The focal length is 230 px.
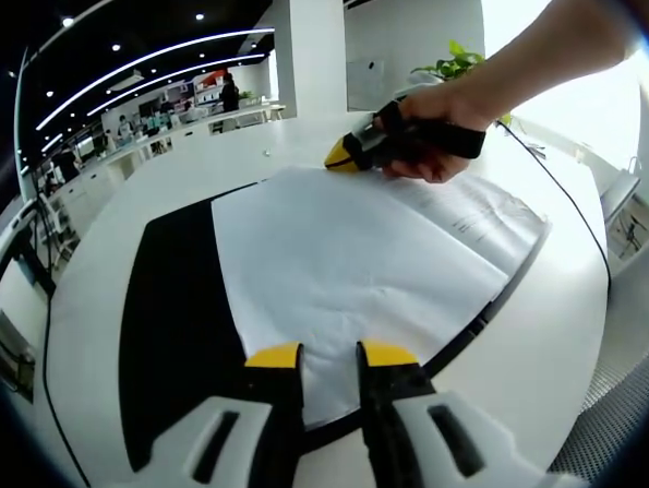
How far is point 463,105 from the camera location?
158mm

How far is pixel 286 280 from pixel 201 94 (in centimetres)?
504.7

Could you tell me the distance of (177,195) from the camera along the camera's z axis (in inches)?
12.95

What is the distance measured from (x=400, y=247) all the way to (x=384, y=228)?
27mm

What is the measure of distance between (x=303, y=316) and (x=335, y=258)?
0.056 meters

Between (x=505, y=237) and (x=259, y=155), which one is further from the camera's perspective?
(x=259, y=155)

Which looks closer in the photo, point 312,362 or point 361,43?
point 312,362

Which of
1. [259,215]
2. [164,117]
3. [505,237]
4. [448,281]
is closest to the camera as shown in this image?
[448,281]

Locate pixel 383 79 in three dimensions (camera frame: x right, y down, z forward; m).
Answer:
(0.803, -2.280, 2.505)

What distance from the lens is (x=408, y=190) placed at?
249 mm

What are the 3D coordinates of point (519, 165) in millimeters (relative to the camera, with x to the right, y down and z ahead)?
(497, -198, 400)

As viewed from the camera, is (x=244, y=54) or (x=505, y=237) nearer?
(x=505, y=237)

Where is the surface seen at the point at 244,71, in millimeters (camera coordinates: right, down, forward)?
(-2178, -4605, 4606)

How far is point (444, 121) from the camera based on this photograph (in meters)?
0.186

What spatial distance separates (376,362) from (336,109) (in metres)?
3.150

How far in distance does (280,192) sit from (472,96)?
244 millimetres

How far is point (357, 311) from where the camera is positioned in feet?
0.453

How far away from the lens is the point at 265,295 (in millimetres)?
155

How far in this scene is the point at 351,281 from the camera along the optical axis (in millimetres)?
158

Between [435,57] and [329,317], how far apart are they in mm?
3008

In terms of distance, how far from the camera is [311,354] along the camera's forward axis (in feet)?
0.389

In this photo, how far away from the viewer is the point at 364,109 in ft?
9.960

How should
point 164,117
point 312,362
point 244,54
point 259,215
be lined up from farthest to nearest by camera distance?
1. point 244,54
2. point 164,117
3. point 259,215
4. point 312,362
